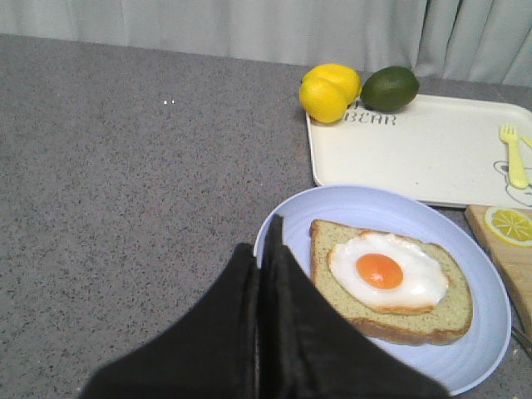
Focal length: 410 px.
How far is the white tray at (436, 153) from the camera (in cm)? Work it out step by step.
Real size ≈ 27.9 cm
Edge pixels: (309, 138), (506, 157)
Size in the image = √((506 − 309)² + (157 − 138)²) = 198 px
Distance = focal length × real size ÷ size in the image = 410 × 27.9 ÷ 198 = 57.8 cm
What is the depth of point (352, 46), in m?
0.740
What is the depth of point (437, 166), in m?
0.546
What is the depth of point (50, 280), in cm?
36.0
